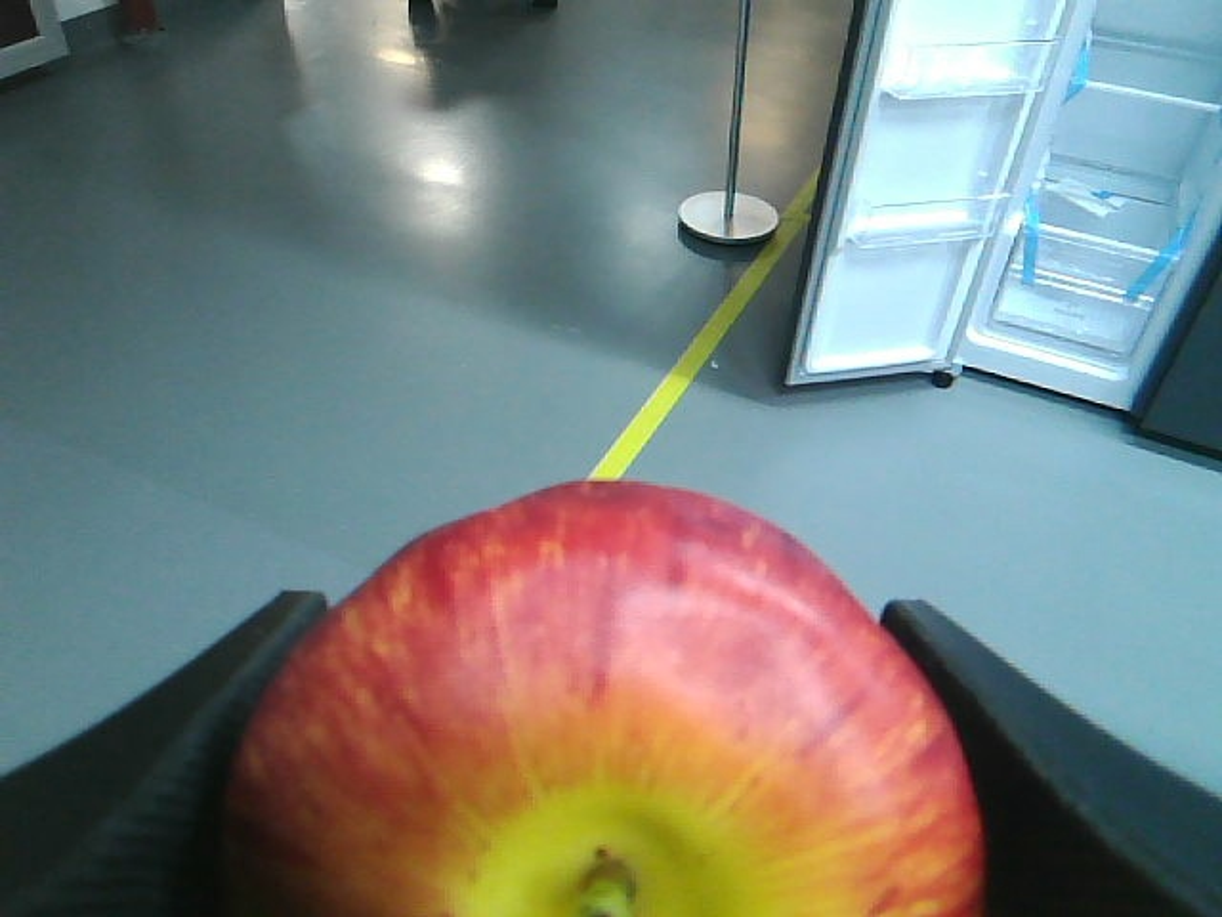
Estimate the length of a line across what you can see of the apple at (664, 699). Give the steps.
Real size ≈ 6.6 cm
Opposite edges: (260, 699), (936, 699)
Size in the image = 936 - 260 = 676 px
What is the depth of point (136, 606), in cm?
154.0
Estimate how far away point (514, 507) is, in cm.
10.1
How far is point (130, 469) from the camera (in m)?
1.792
